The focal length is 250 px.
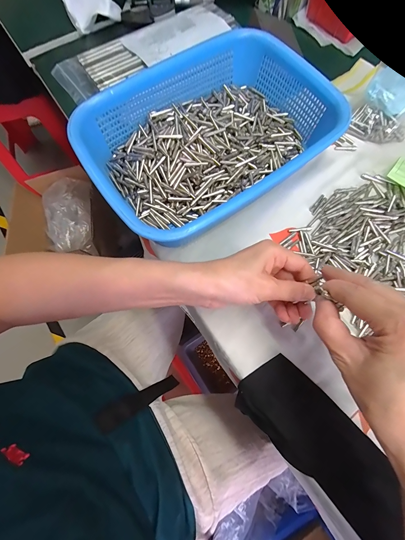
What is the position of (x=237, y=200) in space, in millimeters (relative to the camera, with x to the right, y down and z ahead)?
(34, -68, 247)

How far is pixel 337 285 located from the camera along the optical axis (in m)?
0.186

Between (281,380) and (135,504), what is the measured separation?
0.192m

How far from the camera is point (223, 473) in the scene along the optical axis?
0.401m

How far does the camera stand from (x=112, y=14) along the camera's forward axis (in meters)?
0.408

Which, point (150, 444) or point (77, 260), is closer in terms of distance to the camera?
point (77, 260)

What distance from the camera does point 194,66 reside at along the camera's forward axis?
0.326m

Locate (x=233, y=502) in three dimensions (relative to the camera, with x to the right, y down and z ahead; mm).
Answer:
(49, 371, 401)

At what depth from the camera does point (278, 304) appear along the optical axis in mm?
254

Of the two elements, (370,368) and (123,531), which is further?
(123,531)

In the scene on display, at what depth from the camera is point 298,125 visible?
1.126 feet

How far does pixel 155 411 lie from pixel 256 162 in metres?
0.395

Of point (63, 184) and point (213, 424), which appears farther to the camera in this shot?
point (63, 184)

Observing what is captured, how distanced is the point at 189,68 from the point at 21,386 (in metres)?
0.415

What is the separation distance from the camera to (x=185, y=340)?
0.869 m

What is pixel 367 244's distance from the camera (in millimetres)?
302

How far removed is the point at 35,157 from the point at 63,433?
1.452 meters

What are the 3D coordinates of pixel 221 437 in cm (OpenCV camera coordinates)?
(3.3, 28.9, 43.5)

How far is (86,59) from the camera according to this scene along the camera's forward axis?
0.384 m

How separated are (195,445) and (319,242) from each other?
366mm

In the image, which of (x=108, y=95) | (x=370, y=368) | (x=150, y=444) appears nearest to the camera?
(x=370, y=368)

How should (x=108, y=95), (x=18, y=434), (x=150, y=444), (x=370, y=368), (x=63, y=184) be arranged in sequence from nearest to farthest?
(x=370, y=368) < (x=18, y=434) < (x=108, y=95) < (x=150, y=444) < (x=63, y=184)

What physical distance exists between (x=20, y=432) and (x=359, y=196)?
17.05 inches
